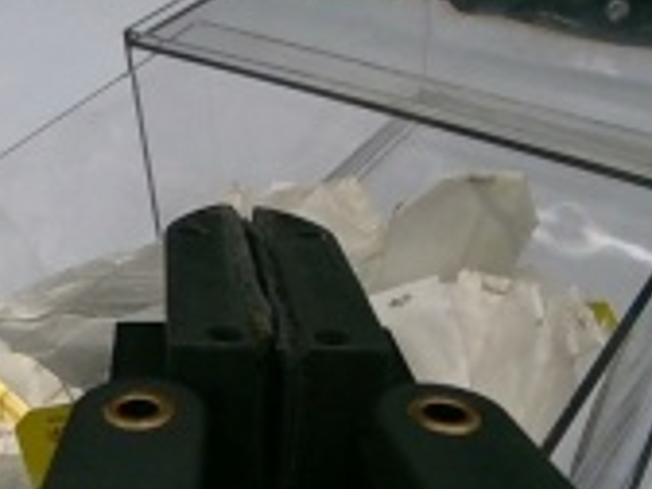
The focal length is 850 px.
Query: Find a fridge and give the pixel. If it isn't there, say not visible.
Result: not visible
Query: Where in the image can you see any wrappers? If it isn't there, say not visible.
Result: x=448, y=261
